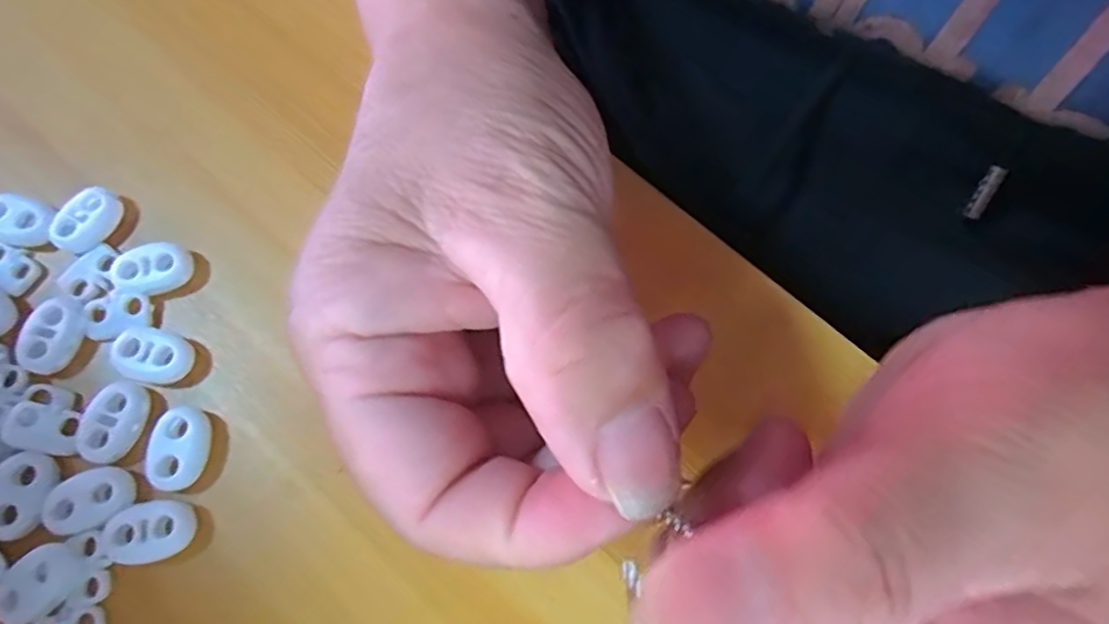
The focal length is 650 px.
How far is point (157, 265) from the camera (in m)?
0.19
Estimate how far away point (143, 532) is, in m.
0.17
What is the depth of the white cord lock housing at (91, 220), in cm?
19.5
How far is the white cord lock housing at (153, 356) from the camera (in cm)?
18.3
